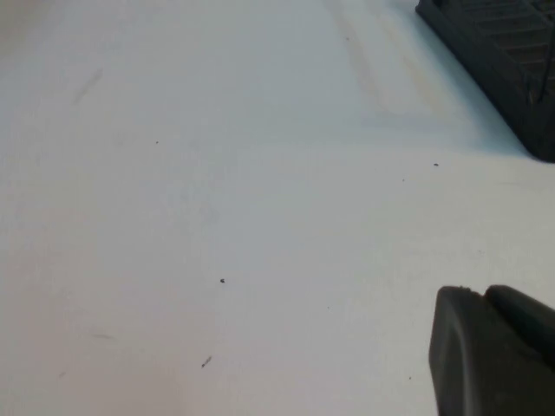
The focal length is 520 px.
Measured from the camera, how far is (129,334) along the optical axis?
0.893 feet

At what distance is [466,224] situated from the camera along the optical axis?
31.3cm

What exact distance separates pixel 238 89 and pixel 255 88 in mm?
15

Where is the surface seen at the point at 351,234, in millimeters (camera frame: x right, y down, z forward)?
(48, 12, 314)

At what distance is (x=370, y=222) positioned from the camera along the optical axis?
321 mm

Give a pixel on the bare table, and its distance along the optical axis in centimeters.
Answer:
[217, 217], 33.4 centimeters

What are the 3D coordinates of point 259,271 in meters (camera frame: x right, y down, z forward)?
(-0.007, 0.032, 0.297)

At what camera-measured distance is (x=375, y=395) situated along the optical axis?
0.772 feet

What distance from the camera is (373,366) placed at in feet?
0.81

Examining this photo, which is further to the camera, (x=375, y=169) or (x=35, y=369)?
(x=375, y=169)

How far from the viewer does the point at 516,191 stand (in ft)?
1.09

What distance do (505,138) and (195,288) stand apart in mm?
245

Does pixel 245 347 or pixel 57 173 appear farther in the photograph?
pixel 57 173

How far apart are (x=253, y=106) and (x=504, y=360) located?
0.37 meters

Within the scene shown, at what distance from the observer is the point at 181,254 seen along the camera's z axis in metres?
0.31

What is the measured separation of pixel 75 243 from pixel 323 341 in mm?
169

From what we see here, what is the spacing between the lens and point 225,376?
249 mm
